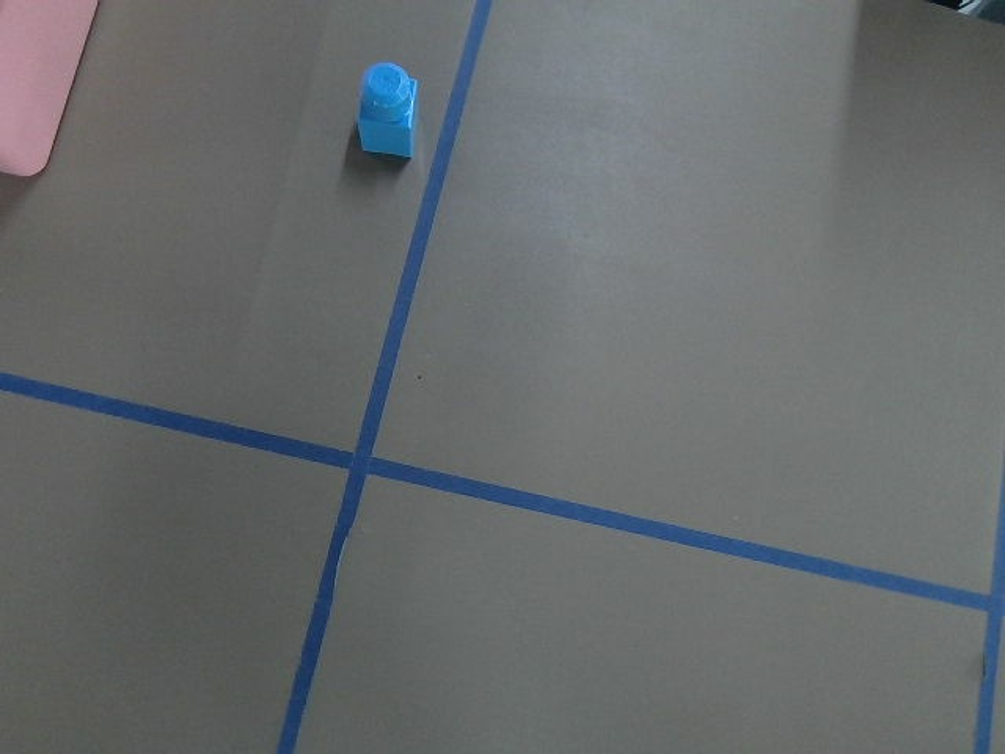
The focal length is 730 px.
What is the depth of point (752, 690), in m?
0.43
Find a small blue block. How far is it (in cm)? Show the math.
Position in the image: (388, 95)
Edge pixels: (360, 106), (417, 111)
Apparent size = sqrt((417 - 360)**2 + (111 - 106)**2) = 57 px
Actual size ~ 3.2 cm
Depth = focal length * actual size / apparent size = 730 * 3.2 / 57 = 41.0 cm
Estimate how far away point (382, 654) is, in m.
0.41
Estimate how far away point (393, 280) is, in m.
0.44
